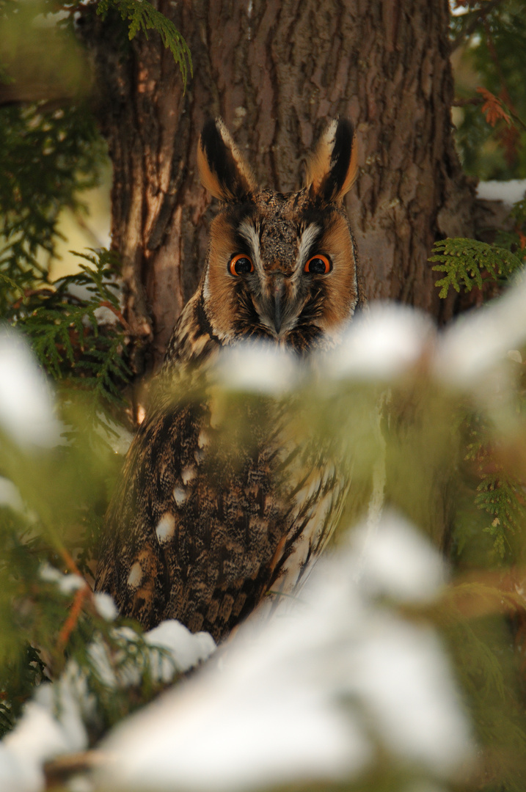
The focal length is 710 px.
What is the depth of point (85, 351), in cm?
45.3
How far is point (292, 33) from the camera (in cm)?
44.8
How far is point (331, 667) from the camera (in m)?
0.23
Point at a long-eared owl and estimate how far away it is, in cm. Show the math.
Location: (179, 452)
Opposite edges: (183, 622), (329, 122)
Size in pixels = √((329 − 183)² + (622 − 122)²) = 521 px
Physical size ≈ 28.0 cm
Distance = focal length × physical size / size in pixels = 710 × 28.0 / 521 = 38.2 cm
